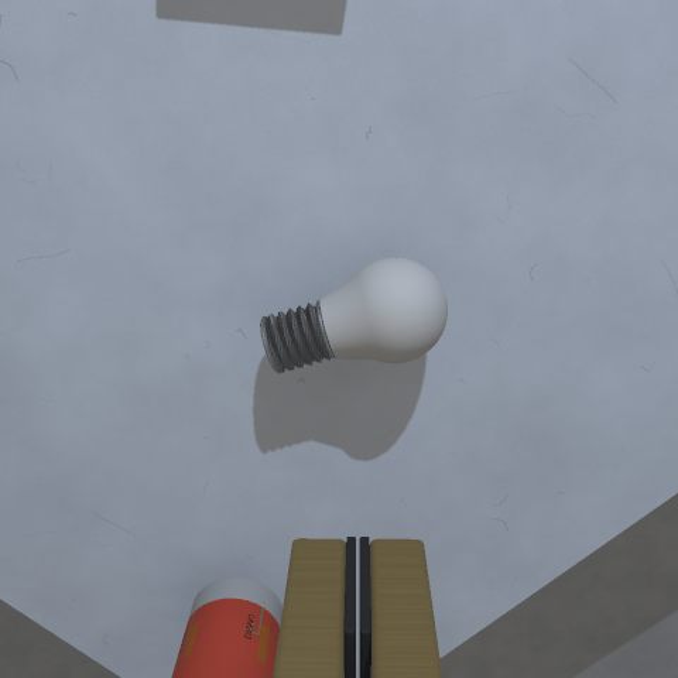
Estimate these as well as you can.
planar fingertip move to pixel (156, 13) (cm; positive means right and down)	(-8, -11)
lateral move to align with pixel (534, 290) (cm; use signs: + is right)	8
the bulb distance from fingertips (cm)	14
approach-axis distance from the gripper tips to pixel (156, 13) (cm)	18
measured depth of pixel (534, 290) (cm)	28
